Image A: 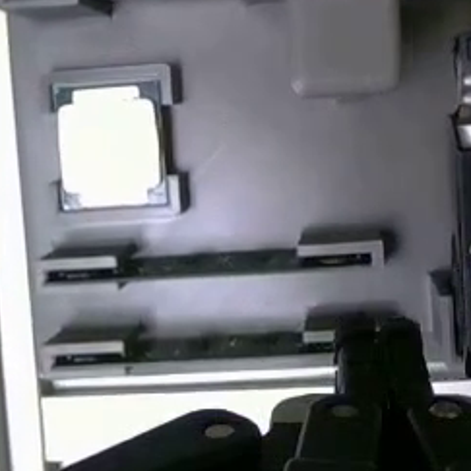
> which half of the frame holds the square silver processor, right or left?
left
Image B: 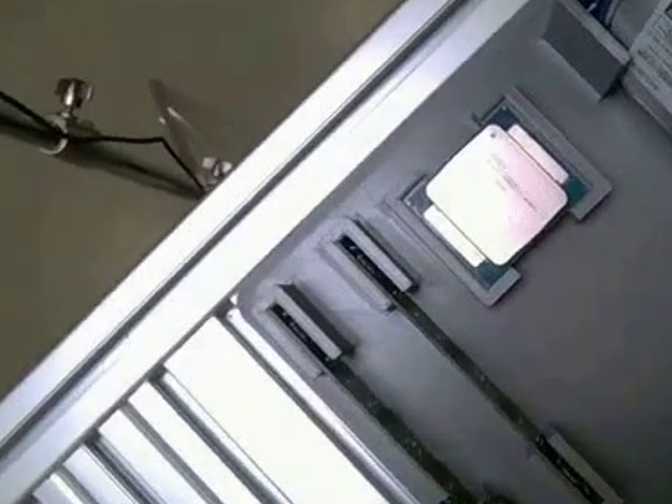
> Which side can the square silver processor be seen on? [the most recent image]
right
